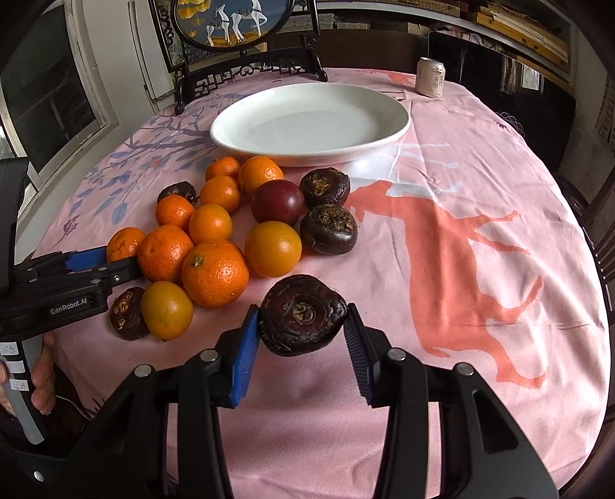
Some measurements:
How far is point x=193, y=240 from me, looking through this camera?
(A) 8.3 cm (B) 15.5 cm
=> (B) 15.5 cm
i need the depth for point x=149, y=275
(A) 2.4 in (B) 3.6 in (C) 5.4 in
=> (C) 5.4 in
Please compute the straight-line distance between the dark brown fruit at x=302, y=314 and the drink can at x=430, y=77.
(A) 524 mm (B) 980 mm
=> (A) 524 mm
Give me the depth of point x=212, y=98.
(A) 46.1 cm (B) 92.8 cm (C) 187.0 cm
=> (A) 46.1 cm
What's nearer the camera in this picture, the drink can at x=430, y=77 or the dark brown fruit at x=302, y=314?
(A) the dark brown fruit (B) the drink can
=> (A) the dark brown fruit
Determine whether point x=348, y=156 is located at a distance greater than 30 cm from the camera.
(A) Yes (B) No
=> (B) No
